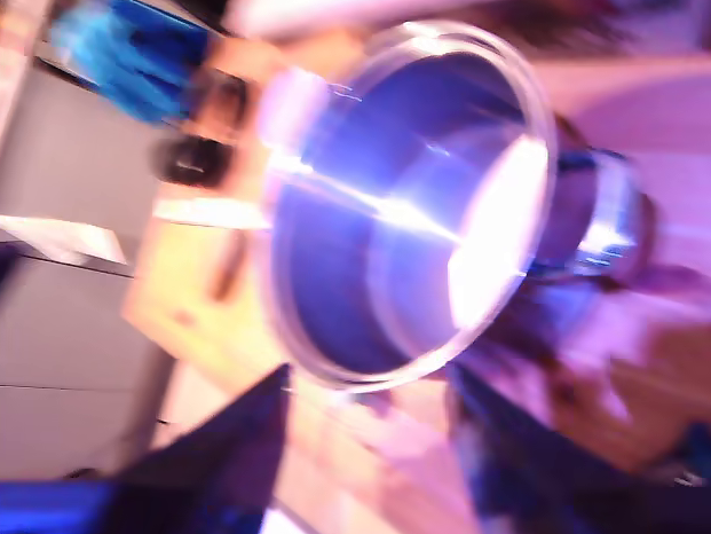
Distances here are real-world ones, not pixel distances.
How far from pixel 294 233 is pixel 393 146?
11.4cm

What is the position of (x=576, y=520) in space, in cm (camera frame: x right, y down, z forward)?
(2.9, 3.4, 6.9)

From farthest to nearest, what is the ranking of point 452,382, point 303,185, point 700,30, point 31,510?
point 303,185 > point 700,30 > point 452,382 > point 31,510

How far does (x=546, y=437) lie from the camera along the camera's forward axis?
0.092 m

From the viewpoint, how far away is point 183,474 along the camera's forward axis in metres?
0.080

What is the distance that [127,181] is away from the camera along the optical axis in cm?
131.8

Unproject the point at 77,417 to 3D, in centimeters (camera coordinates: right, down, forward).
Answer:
(-75.9, 41.2, 143.8)

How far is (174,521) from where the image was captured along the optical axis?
69 mm

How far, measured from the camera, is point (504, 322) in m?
0.393

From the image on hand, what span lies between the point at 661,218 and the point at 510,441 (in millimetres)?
302

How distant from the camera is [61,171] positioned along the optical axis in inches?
49.03

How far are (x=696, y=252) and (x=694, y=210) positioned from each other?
0.027 m

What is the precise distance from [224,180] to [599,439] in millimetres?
608

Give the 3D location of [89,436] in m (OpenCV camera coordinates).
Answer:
(-0.742, 0.473, 1.471)

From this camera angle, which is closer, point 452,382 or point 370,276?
point 452,382

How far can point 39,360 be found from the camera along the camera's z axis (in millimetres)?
1348

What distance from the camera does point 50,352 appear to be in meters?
1.355

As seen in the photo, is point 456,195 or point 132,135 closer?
point 456,195

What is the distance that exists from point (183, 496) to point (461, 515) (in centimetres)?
35.8

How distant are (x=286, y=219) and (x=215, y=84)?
1.691 feet

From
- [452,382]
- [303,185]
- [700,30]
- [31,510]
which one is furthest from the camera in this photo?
[303,185]

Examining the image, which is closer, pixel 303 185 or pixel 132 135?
pixel 303 185

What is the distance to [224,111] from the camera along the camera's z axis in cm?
81.2
